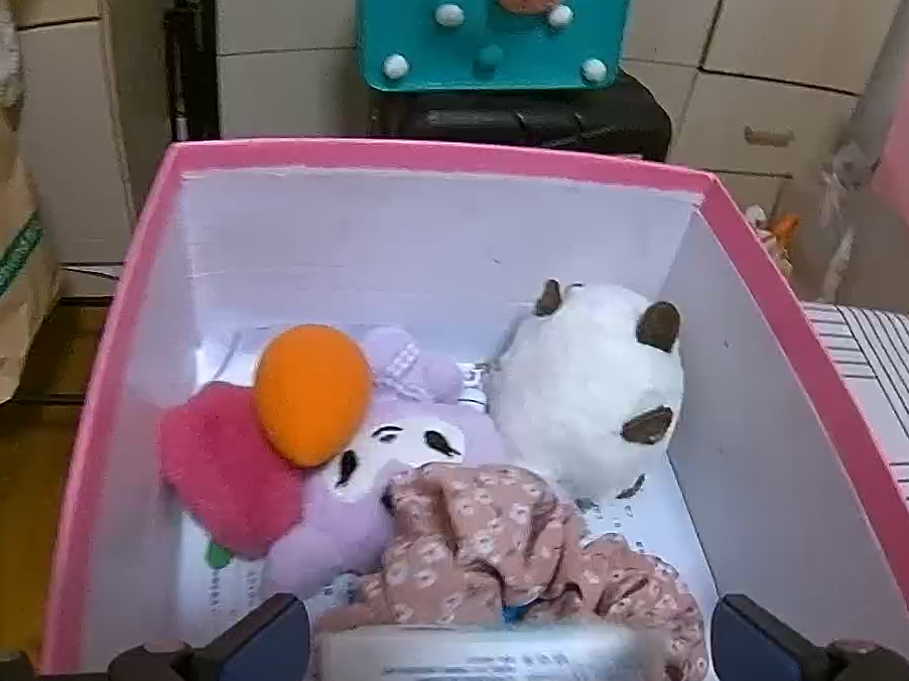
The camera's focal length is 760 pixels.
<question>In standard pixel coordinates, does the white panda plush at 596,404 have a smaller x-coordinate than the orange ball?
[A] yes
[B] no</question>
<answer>B</answer>
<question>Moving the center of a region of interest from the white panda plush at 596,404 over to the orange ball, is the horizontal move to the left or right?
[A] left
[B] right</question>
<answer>A</answer>
